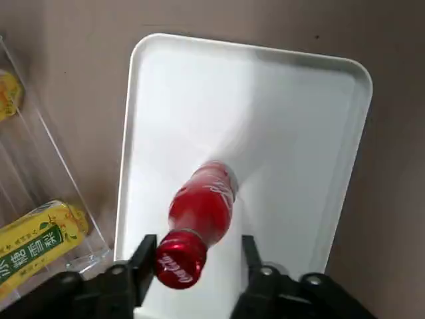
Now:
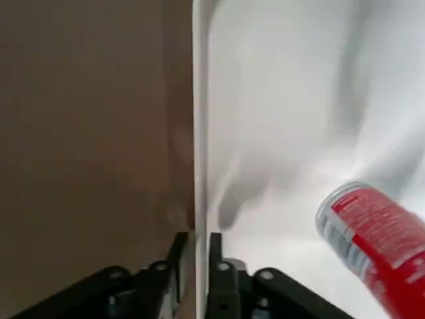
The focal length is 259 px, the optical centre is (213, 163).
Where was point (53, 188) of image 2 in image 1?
[374, 215]
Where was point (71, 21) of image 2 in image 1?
[414, 147]
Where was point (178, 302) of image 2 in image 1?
on the gripper
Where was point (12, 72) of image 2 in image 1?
[382, 164]
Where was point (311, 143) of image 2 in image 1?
out of view
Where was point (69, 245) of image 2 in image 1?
[367, 247]
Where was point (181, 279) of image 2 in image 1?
on the gripper
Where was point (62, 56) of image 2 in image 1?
[404, 160]
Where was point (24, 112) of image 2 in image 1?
[379, 179]
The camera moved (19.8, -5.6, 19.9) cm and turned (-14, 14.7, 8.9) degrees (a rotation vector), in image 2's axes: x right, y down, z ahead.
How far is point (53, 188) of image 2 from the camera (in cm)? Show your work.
Match in image 1: (374, 215)
Lens distortion: small
Without the rotation = (374, 215) rotated by (14, -14.7, -8.9) degrees = (293, 131)
Parallax in x = 293 - 53 = 240 px
Pixels from centre = 293 - 213 = 80 px
Depth = (focal length × move right - pixels from centre × move ahead) / parallax = (259 × 19.8 - 80 × 19.9) / 240 = (5128.2 - 1592) / 240 = 3536.2 / 240 = 14.7 cm
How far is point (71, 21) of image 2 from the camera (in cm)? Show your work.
Match in image 1: (414, 147)
Lens distortion: small
Without the rotation = (414, 147) rotated by (14, -14.7, -8.9) degrees = (322, 64)
Parallax in x = 322 - 71 = 251 px
Pixels from centre = 322 - 213 = 109 px
Depth = (focal length × move right - pixels from centre × move ahead) / parallax = (259 × 19.8 - 109 × 19.9) / 251 = (5128.2 - 2169.1) / 251 = 2959.1 / 251 = 11.8 cm
